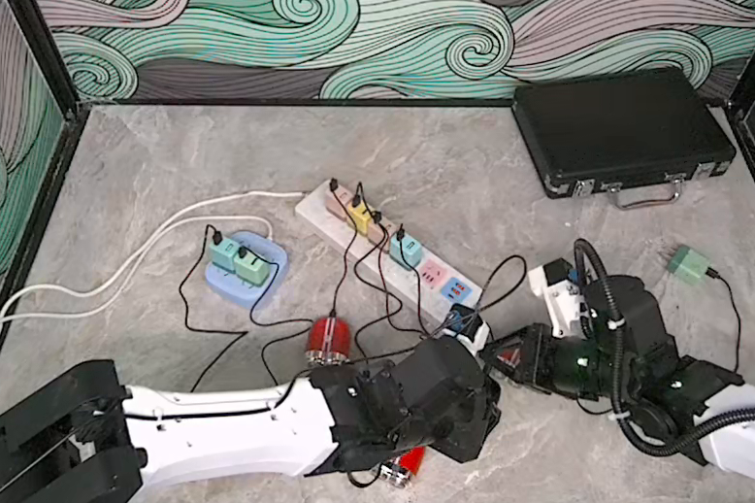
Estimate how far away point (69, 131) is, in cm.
126.7
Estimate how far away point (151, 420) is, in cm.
47.0
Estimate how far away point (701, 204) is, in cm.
109.1
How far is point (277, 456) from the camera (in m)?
0.541
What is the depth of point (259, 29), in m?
1.173
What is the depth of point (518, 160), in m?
1.161
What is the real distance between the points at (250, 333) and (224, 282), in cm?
7.9
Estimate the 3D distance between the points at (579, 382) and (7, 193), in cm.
87.5
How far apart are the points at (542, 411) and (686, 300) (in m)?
0.278
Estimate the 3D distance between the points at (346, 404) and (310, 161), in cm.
59.3
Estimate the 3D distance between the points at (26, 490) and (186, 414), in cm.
10.5
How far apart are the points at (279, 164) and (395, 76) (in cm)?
26.4
